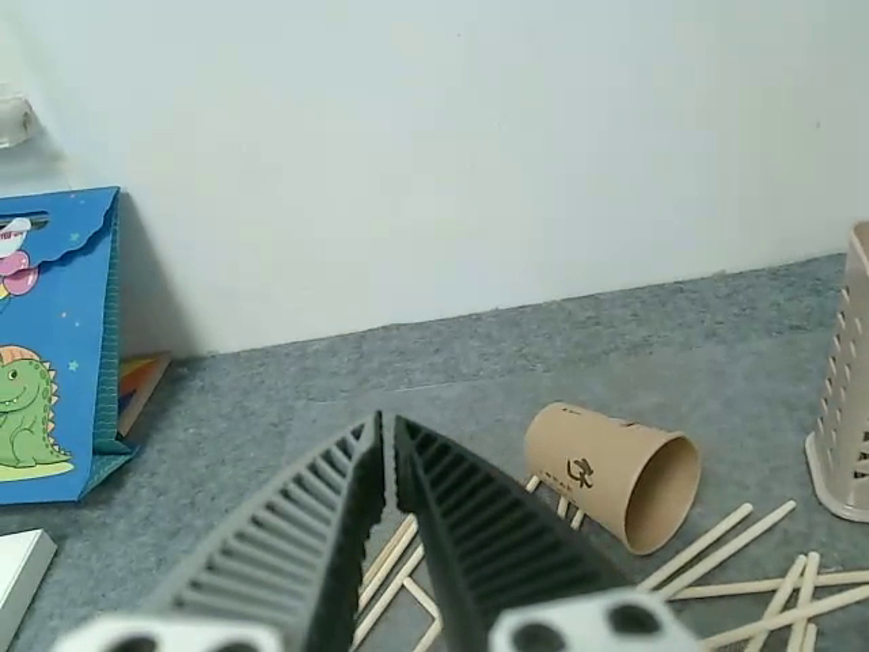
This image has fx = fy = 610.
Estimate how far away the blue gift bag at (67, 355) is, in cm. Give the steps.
Physical size: about 25.7 cm
Edges: (67, 192), (67, 499)
Apparent size = 499 - 192 = 307 px
Depth = focal length * physical size / apparent size = 610 * 25.7 / 307 = 51.1 cm
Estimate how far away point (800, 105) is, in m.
0.497
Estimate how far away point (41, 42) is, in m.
0.465
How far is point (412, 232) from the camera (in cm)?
55.6
